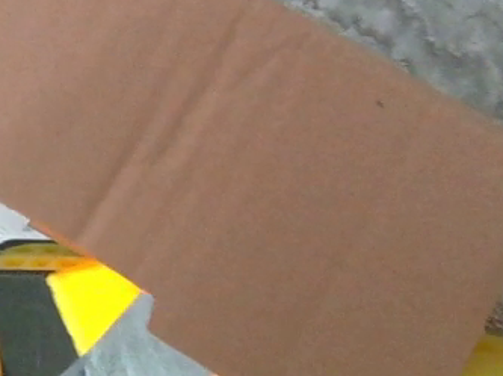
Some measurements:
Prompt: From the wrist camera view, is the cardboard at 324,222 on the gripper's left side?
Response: No

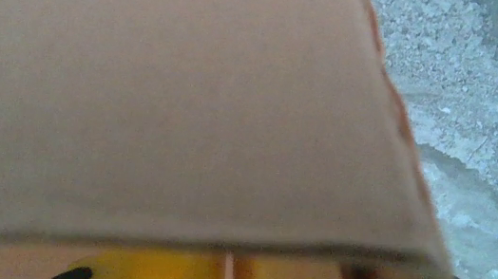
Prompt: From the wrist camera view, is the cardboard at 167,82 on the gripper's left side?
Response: Yes

